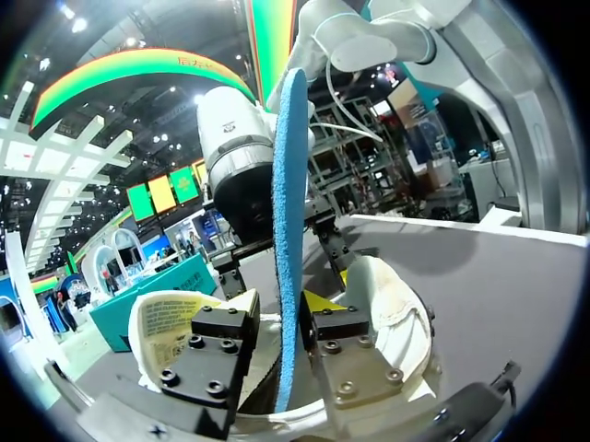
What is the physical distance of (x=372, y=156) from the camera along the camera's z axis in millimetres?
2422

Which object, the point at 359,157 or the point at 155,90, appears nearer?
the point at 359,157

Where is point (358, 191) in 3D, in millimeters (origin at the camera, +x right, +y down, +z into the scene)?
(888, -363, 2368)

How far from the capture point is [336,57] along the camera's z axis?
0.260 metres

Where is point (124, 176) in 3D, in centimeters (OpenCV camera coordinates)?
(-607.4, -164.0, 522.2)

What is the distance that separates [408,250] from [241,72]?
19.674ft

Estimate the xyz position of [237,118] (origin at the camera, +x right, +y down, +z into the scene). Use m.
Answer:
(-0.064, -0.128, 0.216)

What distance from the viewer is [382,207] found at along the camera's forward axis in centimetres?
265.1

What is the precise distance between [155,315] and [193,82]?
554.7 cm

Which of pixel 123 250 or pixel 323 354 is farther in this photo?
pixel 123 250

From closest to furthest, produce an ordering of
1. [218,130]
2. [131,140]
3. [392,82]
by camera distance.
[218,130]
[392,82]
[131,140]

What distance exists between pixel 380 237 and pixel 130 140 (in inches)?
261.23

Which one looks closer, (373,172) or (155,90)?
(373,172)

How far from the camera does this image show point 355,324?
0.232 ft

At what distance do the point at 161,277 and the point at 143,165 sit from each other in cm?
748.0

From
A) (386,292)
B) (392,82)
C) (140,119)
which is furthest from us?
(140,119)

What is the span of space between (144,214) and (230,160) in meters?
7.458

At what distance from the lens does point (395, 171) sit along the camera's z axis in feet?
7.688

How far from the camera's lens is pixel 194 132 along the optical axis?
18.214 ft

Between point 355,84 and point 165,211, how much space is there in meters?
7.289

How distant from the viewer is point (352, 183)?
7.615 ft

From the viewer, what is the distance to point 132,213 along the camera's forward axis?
530.1 cm

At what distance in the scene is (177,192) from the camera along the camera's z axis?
608.4 centimetres
